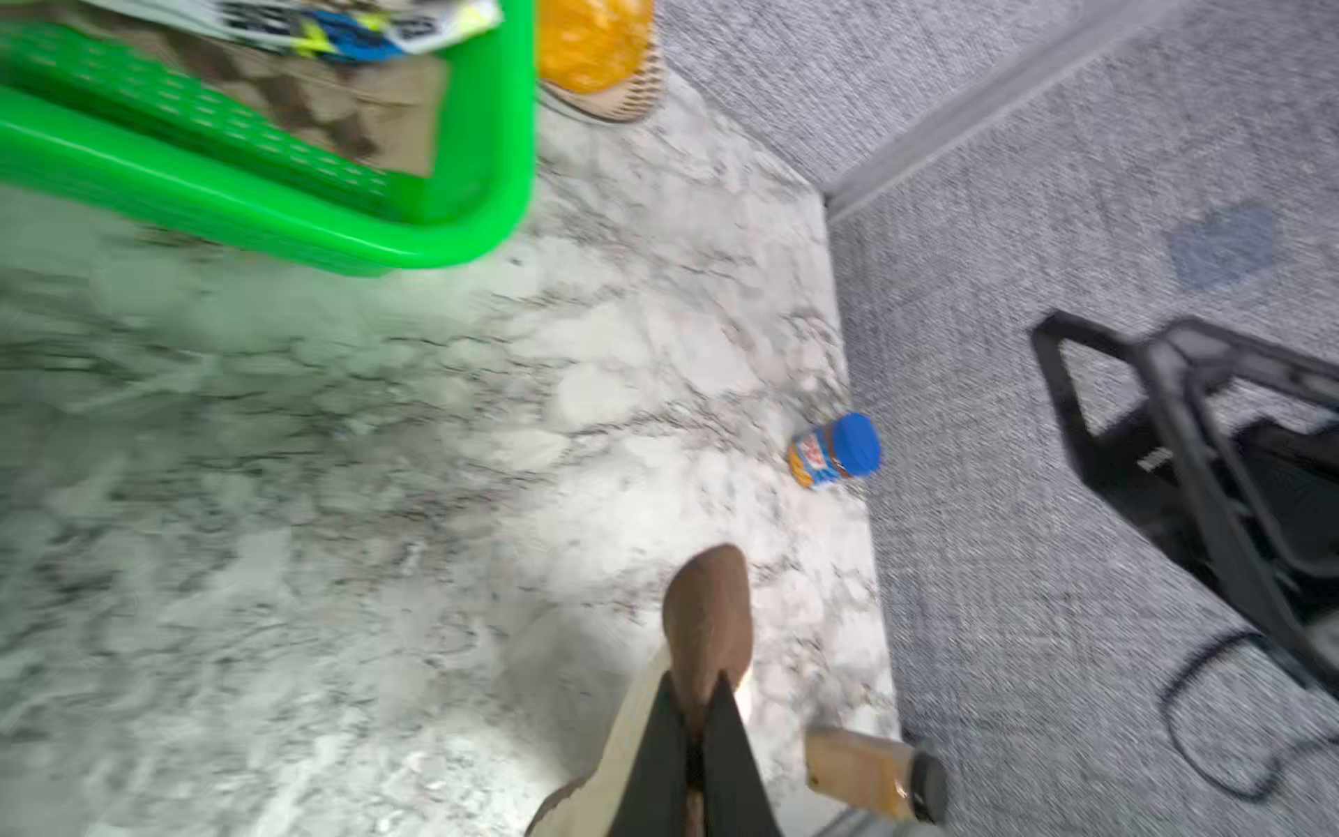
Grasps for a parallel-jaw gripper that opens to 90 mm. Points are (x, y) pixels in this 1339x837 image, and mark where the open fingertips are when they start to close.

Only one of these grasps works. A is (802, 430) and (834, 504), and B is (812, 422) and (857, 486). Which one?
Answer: B

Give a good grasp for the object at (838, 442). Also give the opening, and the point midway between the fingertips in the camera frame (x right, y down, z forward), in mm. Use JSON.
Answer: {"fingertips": [[828, 408], [847, 489]], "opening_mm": 77, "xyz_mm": [153, 21, 466]}

